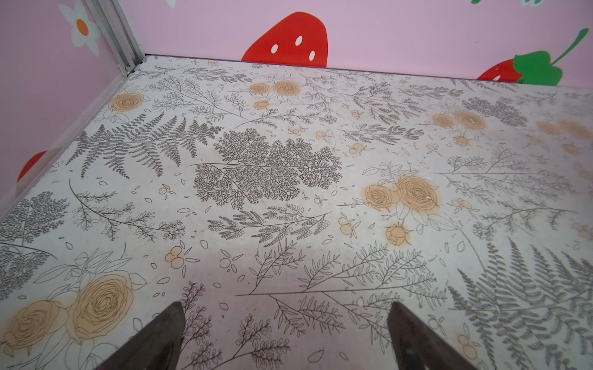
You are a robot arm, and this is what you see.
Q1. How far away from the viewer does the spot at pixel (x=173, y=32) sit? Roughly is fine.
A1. The spot at pixel (x=173, y=32) sits about 14 inches away.

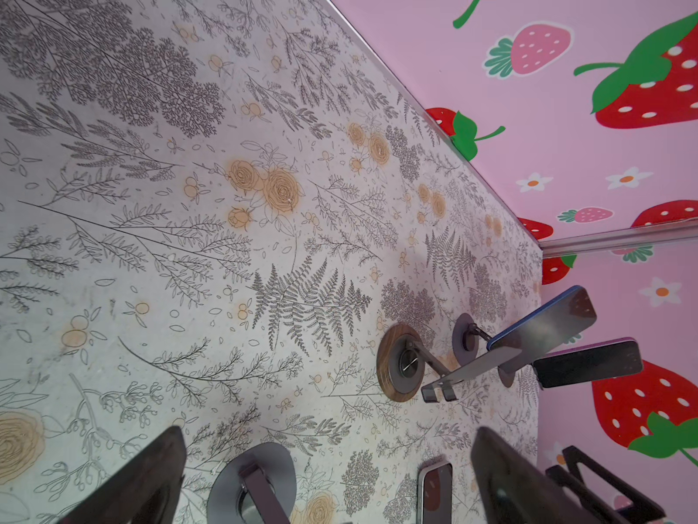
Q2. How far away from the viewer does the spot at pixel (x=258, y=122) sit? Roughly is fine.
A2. The spot at pixel (x=258, y=122) sits about 12 inches away.

